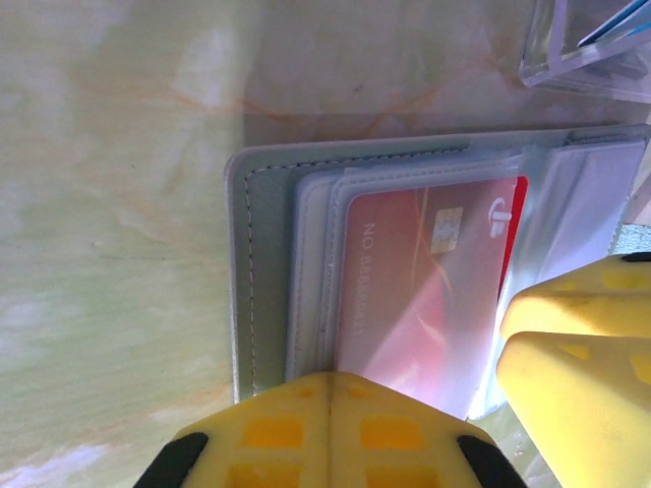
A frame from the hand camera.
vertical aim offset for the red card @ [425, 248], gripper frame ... 0.027 meters up
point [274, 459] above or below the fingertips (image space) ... below
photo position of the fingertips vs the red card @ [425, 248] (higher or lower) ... lower
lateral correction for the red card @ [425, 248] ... 0.022 meters right
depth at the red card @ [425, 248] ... 0.091 meters
